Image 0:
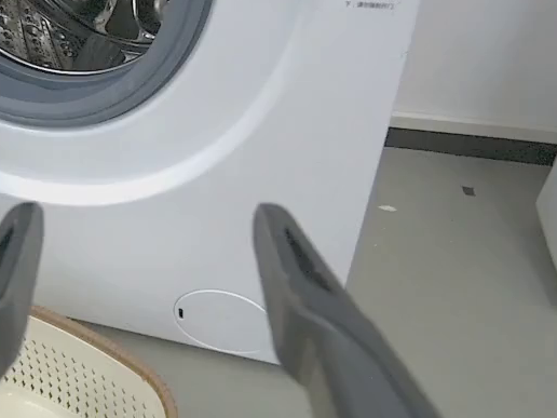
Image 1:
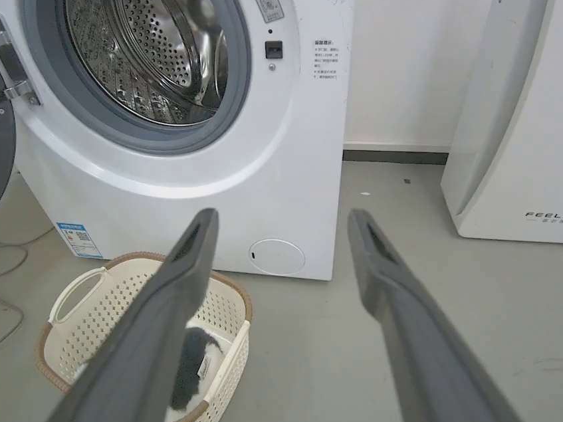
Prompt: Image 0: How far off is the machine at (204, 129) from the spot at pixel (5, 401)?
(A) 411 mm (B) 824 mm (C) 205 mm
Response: A

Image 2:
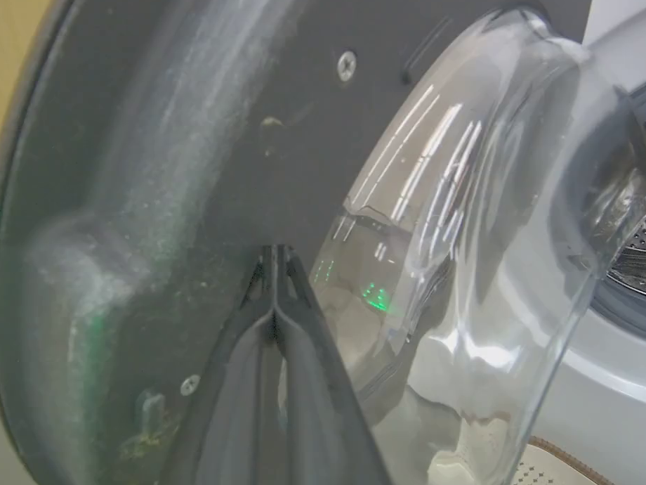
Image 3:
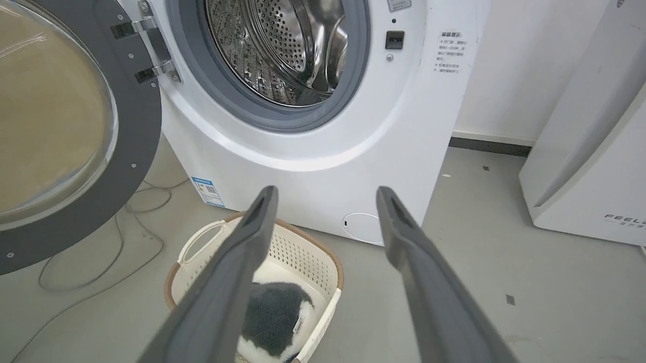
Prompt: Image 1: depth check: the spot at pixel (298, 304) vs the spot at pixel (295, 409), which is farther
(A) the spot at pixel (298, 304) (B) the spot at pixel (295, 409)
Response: A

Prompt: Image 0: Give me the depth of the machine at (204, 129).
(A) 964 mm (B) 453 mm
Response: B

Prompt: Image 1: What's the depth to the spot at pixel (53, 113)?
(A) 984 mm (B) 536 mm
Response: B

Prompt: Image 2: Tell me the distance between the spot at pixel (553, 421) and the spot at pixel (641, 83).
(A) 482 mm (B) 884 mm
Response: A

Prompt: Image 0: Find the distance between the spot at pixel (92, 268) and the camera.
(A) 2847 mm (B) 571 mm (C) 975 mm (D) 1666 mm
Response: B

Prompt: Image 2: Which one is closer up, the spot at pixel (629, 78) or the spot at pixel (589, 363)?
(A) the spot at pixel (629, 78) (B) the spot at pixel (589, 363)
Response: A

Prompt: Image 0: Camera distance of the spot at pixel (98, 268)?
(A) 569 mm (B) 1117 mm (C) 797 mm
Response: A

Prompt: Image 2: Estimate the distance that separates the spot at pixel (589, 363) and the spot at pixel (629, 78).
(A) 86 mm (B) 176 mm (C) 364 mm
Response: C

